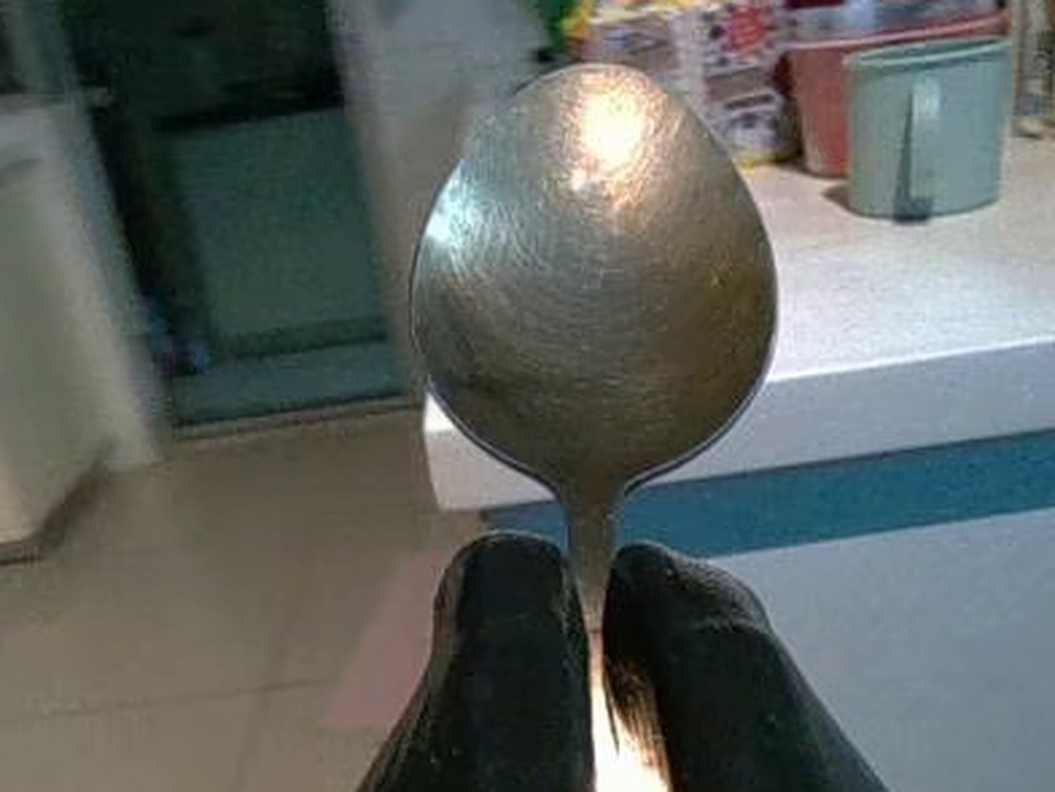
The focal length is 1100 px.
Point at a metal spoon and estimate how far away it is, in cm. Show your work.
Position in the image: (593, 276)
Endpoints: (426, 226), (726, 423)
Size in the image = √((726 - 426)² + (423 - 226)²) = 359 px
Actual size ≈ 4.0 cm
Distance = focal length · actual size / size in the image = 1100 · 4.0 / 359 = 12.3 cm
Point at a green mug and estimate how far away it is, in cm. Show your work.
Position in the image: (929, 101)
Endpoints: (853, 129), (1003, 126)
Size in the image = √((1003 - 853)² + (129 - 126)²) = 150 px
Actual size ≈ 7.2 cm
Distance = focal length · actual size / size in the image = 1100 · 7.2 / 150 = 52.8 cm
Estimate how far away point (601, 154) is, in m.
0.122
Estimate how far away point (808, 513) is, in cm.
40.6
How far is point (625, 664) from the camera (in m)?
0.087
